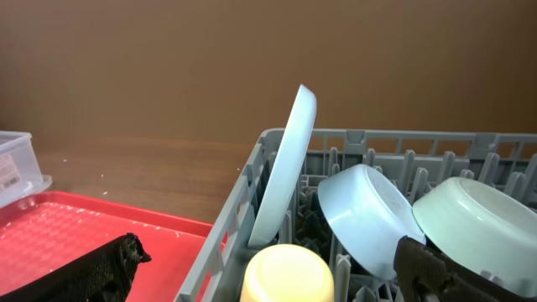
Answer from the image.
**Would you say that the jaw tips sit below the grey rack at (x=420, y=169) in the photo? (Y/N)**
Y

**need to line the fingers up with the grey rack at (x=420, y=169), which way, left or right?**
right

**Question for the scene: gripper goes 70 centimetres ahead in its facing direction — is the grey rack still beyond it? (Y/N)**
N

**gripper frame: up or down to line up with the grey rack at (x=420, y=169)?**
down

